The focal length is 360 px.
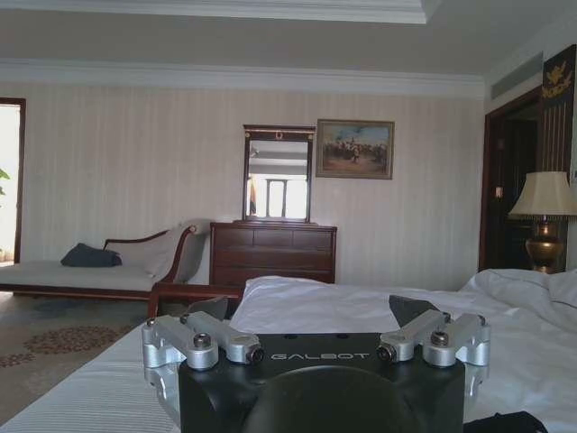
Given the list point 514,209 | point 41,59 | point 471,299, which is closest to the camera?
point 471,299

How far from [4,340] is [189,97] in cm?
266.0

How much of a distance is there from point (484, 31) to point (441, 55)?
0.47 meters

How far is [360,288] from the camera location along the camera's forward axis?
1.64m

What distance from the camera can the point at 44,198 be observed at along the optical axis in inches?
147.68

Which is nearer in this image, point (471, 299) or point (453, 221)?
point (471, 299)

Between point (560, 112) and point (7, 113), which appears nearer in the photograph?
point (560, 112)

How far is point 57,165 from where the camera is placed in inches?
147.59

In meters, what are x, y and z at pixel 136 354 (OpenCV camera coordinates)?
(-0.526, 0.453, 1.208)

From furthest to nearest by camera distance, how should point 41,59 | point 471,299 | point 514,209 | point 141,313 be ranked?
point 41,59 > point 141,313 > point 514,209 > point 471,299

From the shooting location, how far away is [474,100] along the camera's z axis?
373.1 cm

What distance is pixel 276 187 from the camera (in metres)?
3.71

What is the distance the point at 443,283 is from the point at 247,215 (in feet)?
7.16

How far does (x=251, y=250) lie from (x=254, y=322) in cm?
217.8

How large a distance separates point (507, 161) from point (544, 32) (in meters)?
1.17

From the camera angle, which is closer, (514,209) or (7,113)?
(514,209)

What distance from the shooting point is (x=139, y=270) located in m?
3.32

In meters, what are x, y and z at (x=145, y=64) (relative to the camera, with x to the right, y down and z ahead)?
(-1.515, -1.647, 3.694)

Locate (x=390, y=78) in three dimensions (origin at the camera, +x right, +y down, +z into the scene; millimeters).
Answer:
(1061, -1507, 3734)

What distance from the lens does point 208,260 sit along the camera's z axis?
364.6cm

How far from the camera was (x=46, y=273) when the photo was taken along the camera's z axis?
304.7 centimetres

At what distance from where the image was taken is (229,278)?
10.716 ft

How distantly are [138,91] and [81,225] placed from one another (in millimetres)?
1539
